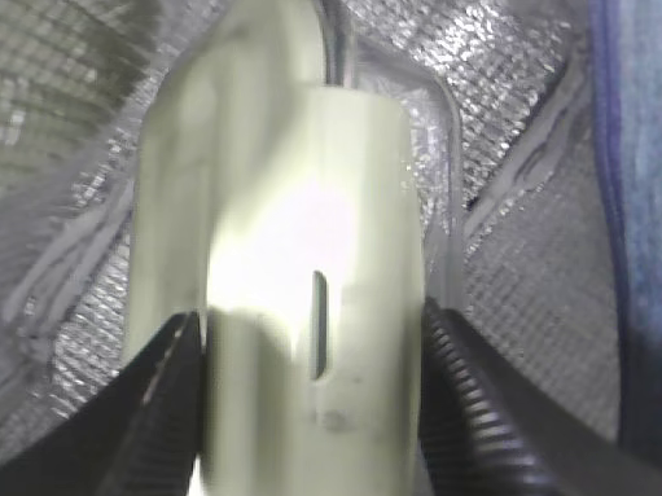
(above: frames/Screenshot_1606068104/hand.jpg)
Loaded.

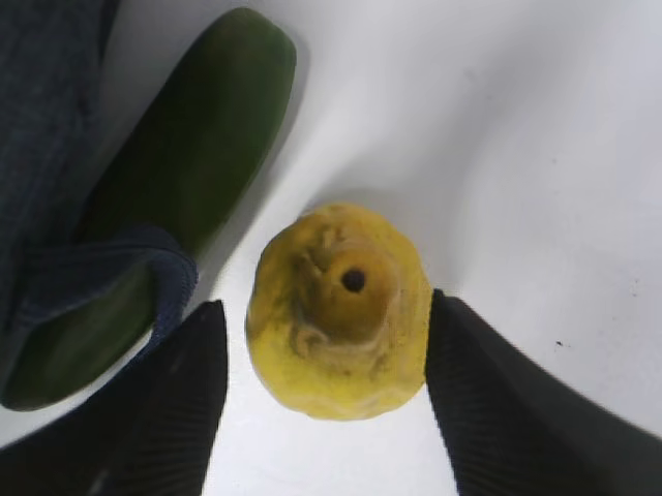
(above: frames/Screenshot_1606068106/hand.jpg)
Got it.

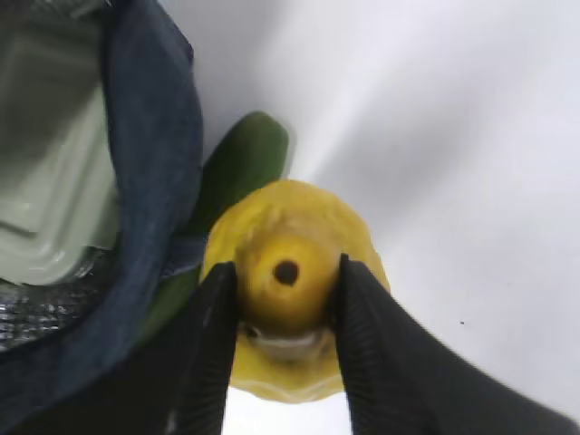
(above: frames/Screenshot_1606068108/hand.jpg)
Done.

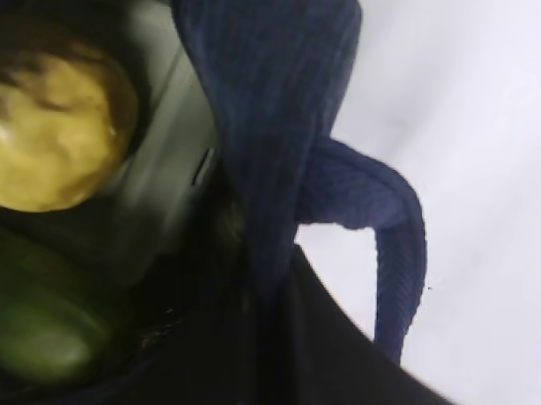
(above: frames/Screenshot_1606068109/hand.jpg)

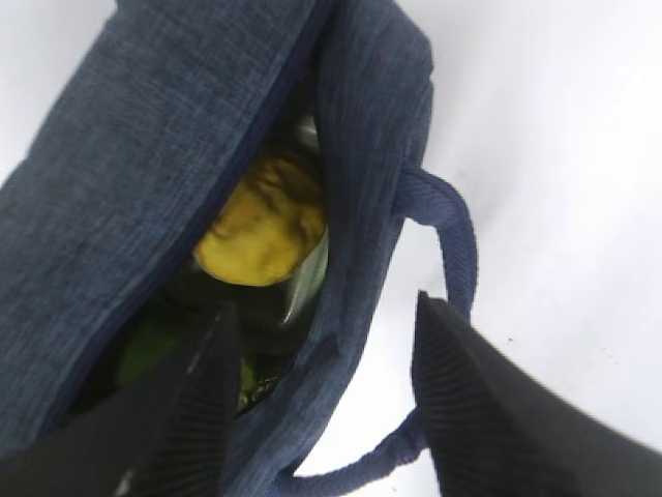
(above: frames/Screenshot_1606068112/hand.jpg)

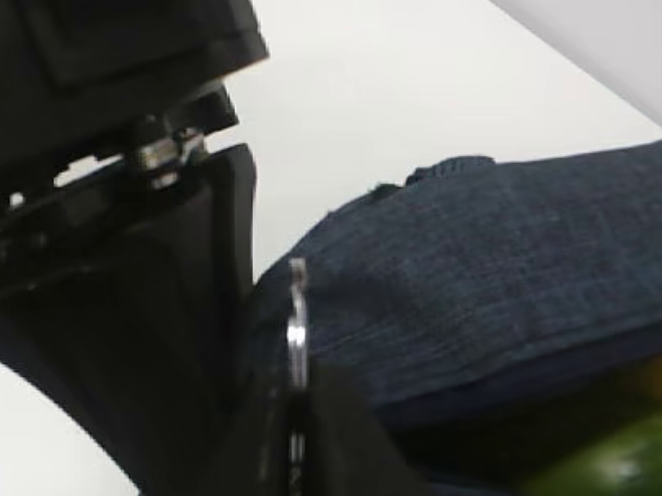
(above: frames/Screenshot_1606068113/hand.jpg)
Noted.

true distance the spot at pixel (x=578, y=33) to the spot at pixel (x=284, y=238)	40 cm
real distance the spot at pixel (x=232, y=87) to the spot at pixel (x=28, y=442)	34 cm
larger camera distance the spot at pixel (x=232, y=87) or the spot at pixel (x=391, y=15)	The spot at pixel (x=391, y=15)
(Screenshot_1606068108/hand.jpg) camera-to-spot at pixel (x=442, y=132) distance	29 cm
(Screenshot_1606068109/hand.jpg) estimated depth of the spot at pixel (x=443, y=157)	31 cm
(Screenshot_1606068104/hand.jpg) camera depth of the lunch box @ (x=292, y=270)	10 cm
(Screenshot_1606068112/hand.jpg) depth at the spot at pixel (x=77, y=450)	6 cm
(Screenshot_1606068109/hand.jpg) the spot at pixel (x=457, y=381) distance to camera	33 cm
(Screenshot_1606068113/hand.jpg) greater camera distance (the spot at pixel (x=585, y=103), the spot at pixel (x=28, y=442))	The spot at pixel (x=585, y=103)
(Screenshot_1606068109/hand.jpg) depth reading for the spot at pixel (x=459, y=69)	30 cm
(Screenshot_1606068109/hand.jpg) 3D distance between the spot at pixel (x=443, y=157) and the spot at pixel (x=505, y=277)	9 cm
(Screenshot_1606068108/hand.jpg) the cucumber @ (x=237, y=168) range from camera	27 cm
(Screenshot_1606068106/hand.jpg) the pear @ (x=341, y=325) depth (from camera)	14 cm
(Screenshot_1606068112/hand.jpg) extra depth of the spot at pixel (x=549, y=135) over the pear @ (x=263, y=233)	13 cm
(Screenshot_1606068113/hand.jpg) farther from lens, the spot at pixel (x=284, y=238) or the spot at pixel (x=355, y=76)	The spot at pixel (x=355, y=76)
